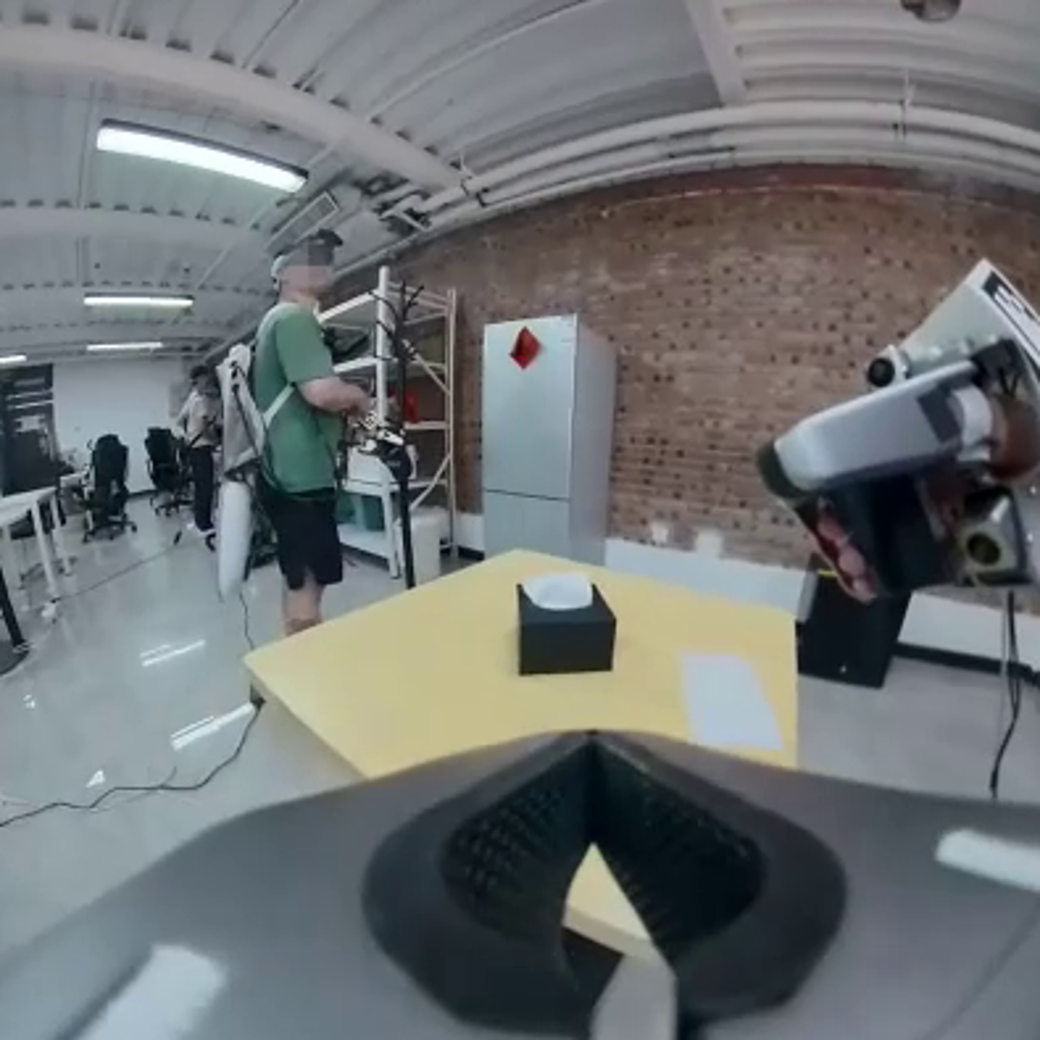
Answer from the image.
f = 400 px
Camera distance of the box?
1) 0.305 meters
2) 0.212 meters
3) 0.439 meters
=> 3
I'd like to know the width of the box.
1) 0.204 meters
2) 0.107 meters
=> 2
